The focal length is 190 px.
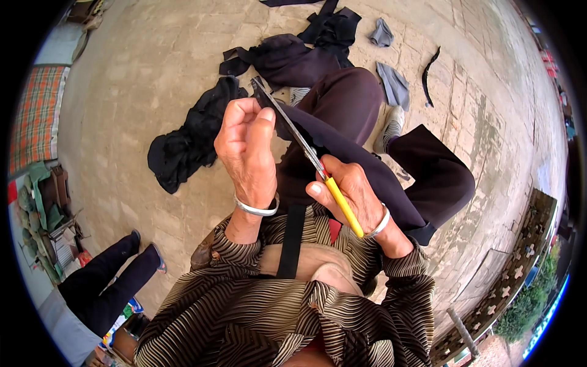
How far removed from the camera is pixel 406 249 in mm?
247

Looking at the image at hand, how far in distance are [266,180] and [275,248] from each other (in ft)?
0.625

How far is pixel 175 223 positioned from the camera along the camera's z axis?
85.4 cm

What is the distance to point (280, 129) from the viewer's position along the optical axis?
187mm

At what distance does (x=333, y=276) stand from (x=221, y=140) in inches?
10.67

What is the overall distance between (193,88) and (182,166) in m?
0.361

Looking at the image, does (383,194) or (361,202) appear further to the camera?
(383,194)

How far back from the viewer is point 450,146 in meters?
0.703

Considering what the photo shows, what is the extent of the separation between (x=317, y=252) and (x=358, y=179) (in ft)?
0.519

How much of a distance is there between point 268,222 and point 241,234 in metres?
0.122

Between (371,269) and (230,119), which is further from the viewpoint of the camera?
(371,269)

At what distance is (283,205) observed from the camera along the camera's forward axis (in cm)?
35.0

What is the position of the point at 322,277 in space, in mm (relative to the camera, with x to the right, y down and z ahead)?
(44, 150, 277)

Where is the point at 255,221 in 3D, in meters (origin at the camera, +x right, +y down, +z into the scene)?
(-0.048, 0.045, 0.222)

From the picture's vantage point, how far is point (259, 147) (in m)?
0.164

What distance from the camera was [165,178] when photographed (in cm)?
74.4

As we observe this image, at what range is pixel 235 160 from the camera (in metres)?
0.174

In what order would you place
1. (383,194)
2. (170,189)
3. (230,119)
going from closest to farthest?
(230,119) → (383,194) → (170,189)

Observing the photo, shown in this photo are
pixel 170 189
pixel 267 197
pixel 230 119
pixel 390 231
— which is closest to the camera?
pixel 230 119

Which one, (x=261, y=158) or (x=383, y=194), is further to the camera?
(x=383, y=194)

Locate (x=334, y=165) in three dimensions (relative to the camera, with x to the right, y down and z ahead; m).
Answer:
(0.049, -0.023, 0.228)

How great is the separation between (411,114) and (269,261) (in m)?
0.821

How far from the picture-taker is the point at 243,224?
21.9cm
